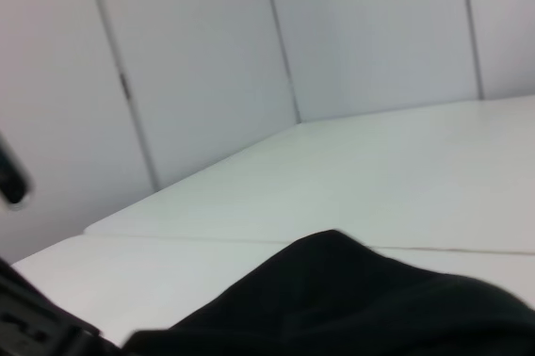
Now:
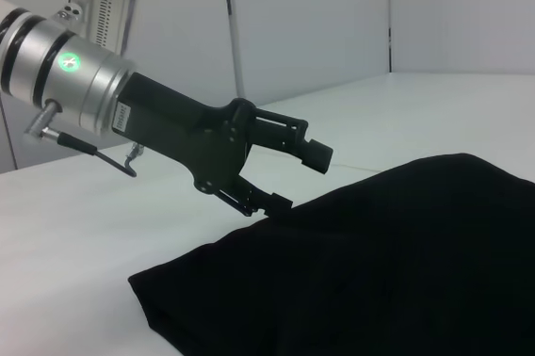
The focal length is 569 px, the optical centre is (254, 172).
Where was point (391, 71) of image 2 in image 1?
[299, 121]
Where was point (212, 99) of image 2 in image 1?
[127, 184]
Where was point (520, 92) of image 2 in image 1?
[420, 124]
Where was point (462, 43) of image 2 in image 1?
[359, 84]
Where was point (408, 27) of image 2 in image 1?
[307, 77]
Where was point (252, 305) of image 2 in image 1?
out of view
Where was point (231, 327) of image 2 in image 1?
out of view
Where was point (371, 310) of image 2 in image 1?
out of view
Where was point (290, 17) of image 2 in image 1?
[191, 88]
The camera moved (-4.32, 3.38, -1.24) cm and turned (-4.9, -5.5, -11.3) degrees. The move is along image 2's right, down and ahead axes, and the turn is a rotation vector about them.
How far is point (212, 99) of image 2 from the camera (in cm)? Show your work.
In image 1: (127, 184)
Lens distortion: small
Without the rotation = (127, 184) rotated by (4.9, 5.5, 11.3) degrees = (188, 116)
Disparity in x = 188 - 212 = -24 px
Pixels from centre = 188 - 254 = -66 px
Depth = (focal length · move right - pixels from centre · move ahead) / disparity = (569 · (-4.32) - (-66) · (-1.24)) / (-24) = (-2458.08 - 81.84) / (-24) = -2539.92 / (-24) = 105.8 cm
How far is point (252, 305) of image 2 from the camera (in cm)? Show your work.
In image 1: out of view, so can't triangulate
Depth by eye ≈ 35.8 cm
